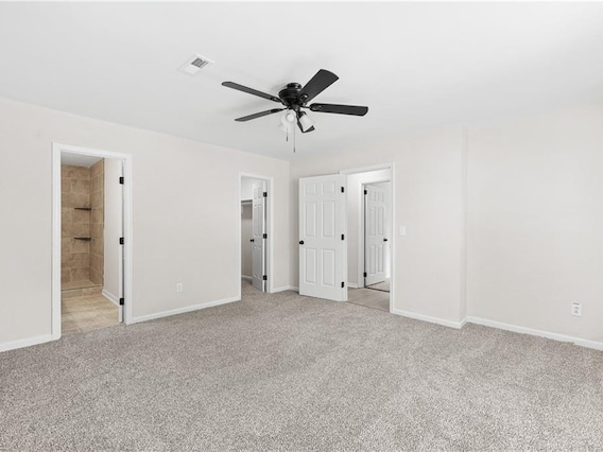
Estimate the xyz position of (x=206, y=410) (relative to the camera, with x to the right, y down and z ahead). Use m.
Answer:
(-0.63, 1.22, 2.09)

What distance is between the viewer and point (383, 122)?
3671 millimetres

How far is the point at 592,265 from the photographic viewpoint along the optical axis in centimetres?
311

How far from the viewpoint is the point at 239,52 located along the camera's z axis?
2.18 m

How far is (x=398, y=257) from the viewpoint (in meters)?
4.27

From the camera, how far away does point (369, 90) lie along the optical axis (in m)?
2.79

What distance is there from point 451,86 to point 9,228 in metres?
4.33

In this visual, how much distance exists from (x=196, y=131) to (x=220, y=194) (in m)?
1.07

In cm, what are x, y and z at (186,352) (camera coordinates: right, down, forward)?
(-110, 121, 301)

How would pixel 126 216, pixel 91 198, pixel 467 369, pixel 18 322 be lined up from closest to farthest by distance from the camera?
1. pixel 467 369
2. pixel 18 322
3. pixel 126 216
4. pixel 91 198

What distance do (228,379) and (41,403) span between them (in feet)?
4.08

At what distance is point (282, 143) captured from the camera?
460 cm

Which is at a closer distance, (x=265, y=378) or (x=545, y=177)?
(x=265, y=378)

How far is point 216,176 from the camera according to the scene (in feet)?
15.5

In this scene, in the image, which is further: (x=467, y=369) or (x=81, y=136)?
(x=81, y=136)

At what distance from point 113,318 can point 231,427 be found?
122 inches

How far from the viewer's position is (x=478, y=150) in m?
3.82

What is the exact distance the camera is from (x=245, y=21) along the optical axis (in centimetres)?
187

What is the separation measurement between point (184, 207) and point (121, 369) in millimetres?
2257

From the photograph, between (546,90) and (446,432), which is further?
(546,90)

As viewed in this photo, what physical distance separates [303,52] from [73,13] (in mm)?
1354

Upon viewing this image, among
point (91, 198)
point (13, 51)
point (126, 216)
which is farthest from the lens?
point (91, 198)

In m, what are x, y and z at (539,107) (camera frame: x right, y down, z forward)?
(2.44, -1.21, 3.19)
